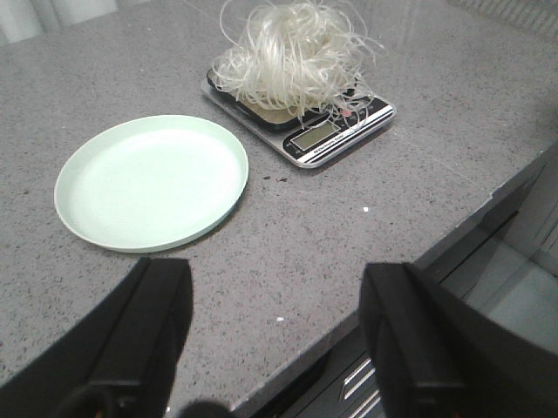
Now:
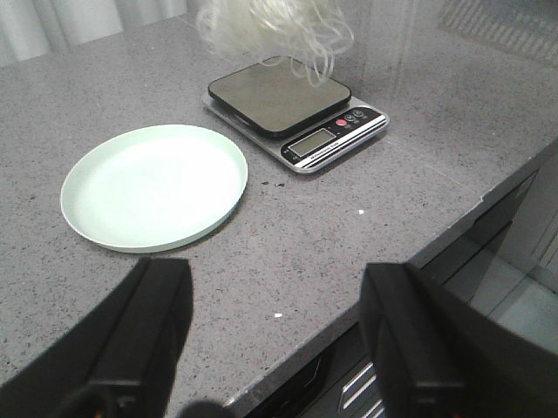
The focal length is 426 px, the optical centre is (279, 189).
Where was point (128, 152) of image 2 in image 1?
[125, 144]
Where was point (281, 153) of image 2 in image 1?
[283, 146]
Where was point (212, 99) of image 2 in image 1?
[211, 87]
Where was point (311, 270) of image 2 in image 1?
[314, 271]
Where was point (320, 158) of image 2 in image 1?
[324, 151]
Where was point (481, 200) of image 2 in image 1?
[491, 197]
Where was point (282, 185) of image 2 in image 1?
[284, 180]
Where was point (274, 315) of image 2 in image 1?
[275, 319]
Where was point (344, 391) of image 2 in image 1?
[345, 384]
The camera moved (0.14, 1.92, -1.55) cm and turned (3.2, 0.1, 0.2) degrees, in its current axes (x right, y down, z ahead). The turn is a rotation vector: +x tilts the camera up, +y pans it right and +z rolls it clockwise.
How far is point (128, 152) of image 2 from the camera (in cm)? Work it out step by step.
Match in image 1: (125, 144)
Lens distortion: small
With the camera's turn undone = (125, 144) rotated by (-3.2, -0.1, -0.2) degrees = (125, 168)
Parallax in y = 168 - 152 = 16 px
Pixels from centre = 168 - 189 = -21 px
Depth = (focal length * move down - pixels from centre * move ahead) / parallax = (426 * 1.92 - (-21) * (-1.55)) / 16 = (817.92 - 32.55) / 16 = 785.37 / 16 = 49.1 cm
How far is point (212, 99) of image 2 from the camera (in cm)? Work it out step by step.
Match in image 1: (211, 87)
Lens distortion: small
With the camera's turn undone = (211, 87) rotated by (-3.2, -0.1, -0.2) degrees = (211, 112)
Parallax in y = 112 - 99 = 13 px
Pixels from centre = 112 - 189 = -77 px
Depth = (focal length * move down - pixels from centre * move ahead) / parallax = (426 * 1.92 - (-77) * (-1.55)) / 13 = (817.92 - 119.35) / 13 = 698.57 / 13 = 53.7 cm
